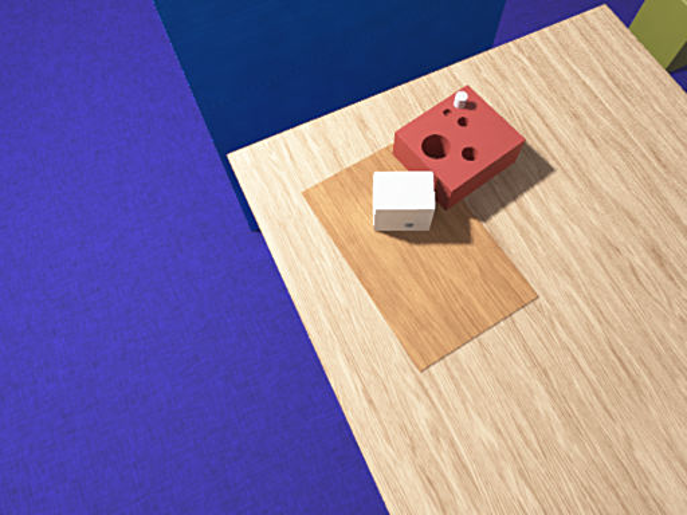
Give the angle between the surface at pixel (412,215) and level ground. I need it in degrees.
90°
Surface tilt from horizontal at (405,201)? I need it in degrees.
2°
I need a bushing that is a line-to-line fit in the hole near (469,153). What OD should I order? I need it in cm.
2.7 cm
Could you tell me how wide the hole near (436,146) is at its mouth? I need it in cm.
4.7 cm
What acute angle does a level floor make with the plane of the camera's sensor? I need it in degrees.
23°
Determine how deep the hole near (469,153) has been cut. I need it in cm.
3.0 cm
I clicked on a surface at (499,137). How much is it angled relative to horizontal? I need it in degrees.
0°
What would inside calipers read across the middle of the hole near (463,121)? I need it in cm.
2.0 cm
